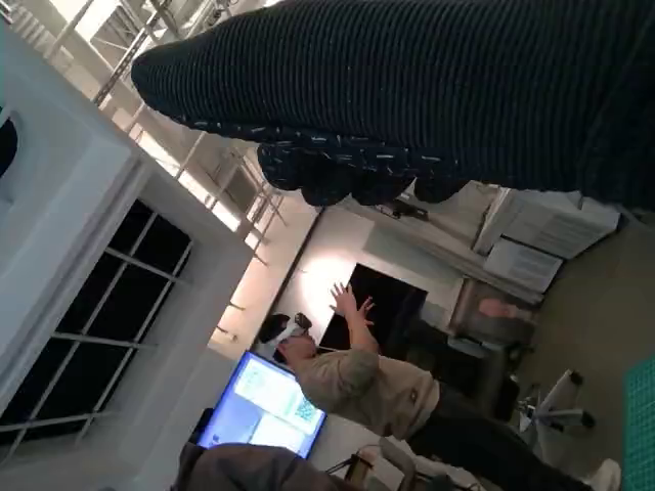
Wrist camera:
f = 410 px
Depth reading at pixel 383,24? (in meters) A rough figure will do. 0.07 m
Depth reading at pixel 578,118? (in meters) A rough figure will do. 0.06 m
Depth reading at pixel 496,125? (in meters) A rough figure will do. 0.06 m
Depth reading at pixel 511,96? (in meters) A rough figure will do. 0.06 m
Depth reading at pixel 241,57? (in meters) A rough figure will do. 0.08 m
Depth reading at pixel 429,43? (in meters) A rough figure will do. 0.07 m
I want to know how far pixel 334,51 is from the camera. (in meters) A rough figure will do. 0.07 m
